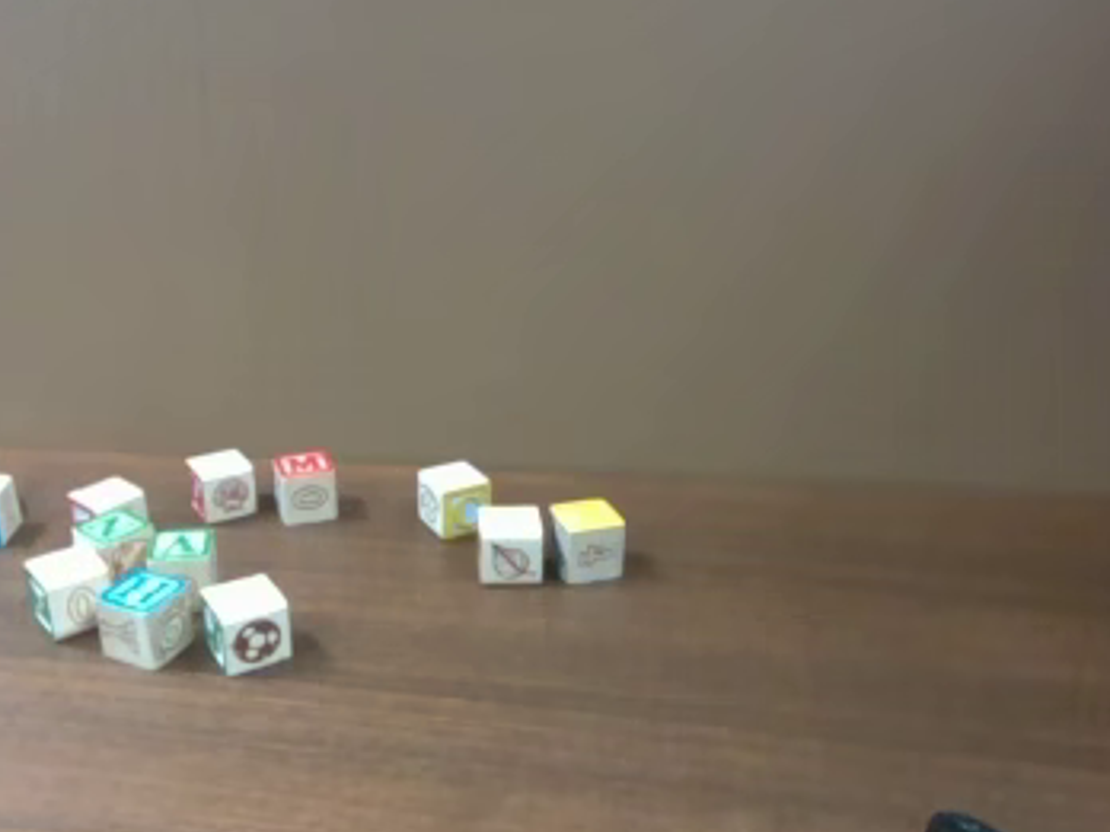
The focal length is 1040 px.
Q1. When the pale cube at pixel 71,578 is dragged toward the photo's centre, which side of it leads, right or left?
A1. Right

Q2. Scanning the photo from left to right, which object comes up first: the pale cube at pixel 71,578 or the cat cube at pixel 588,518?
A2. The pale cube

